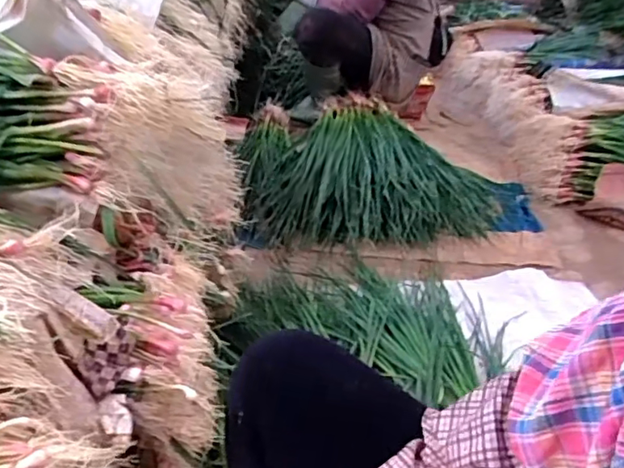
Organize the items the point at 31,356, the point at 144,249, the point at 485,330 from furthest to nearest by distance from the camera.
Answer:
1. the point at 485,330
2. the point at 144,249
3. the point at 31,356

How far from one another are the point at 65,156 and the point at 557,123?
4.639ft

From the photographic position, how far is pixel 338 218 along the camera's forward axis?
4.595 ft

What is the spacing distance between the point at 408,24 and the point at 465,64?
0.510 metres

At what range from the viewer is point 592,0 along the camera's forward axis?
8.067 ft

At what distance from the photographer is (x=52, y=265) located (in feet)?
2.060

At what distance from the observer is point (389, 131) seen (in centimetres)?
157.4

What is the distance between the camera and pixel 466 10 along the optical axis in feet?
8.647

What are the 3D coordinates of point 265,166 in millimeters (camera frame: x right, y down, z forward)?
(-126, -181, 1553)

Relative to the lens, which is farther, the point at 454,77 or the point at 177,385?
the point at 454,77

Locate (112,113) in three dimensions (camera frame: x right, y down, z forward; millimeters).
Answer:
(-220, -134, 642)

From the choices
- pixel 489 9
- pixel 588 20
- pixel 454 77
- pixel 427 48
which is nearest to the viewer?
pixel 427 48

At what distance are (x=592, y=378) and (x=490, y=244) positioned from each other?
120.0 cm

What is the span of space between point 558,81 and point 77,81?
1.623 m

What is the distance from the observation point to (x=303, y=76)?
1891 mm

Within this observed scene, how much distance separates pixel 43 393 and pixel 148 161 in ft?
0.900

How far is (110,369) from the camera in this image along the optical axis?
0.613m

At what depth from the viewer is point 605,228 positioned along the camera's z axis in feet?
4.911

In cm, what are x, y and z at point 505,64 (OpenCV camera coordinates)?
(67.7, -59.4, 200.5)

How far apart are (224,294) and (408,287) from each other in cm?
44.1

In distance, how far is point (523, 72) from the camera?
192.4cm

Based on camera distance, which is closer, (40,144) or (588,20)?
(40,144)

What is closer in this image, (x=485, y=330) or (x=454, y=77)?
(x=485, y=330)
